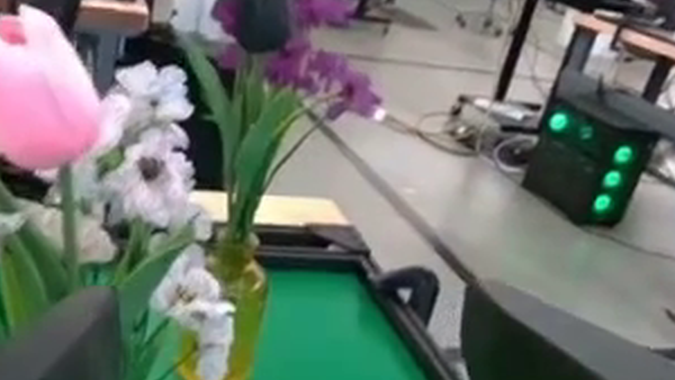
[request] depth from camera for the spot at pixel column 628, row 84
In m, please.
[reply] Estimated at 3.972 m.
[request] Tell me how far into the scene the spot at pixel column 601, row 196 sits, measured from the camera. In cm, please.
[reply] I'd estimate 356.4 cm.
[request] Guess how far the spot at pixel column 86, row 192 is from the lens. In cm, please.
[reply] Its depth is about 23.7 cm.
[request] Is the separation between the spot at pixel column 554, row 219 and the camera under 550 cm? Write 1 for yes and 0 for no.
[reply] 1
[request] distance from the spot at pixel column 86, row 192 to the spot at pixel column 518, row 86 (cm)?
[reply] About 490.1 cm.
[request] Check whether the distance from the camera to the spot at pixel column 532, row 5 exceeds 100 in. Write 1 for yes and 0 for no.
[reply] 1
